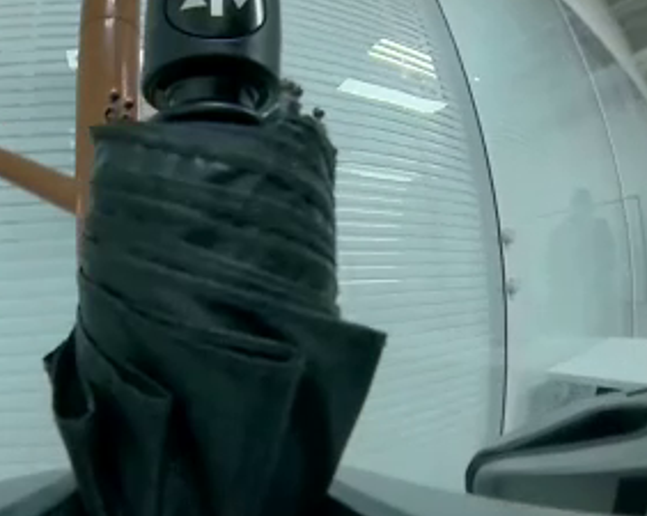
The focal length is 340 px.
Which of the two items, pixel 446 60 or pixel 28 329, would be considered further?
pixel 446 60

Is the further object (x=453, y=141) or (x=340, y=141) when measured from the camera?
(x=453, y=141)

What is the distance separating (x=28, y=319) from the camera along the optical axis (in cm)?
30.1

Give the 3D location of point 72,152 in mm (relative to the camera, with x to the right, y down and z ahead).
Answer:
(-309, -148, 358)

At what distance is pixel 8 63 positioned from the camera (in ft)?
1.028

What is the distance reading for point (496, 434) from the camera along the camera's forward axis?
754mm

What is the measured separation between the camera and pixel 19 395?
0.280 meters

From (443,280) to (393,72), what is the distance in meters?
0.409

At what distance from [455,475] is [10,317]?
0.838 m

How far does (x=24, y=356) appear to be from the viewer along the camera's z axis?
29.1 cm

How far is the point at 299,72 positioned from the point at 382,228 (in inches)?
11.35

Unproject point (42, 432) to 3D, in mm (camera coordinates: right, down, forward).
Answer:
(-323, 215, 290)

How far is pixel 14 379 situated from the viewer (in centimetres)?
28.0

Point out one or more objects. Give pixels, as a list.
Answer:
- folded black umbrella [203,372]

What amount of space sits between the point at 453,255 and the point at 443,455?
0.379 m

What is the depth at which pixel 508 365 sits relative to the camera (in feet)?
2.439

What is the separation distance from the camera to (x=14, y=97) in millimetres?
317

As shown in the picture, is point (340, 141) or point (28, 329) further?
point (340, 141)
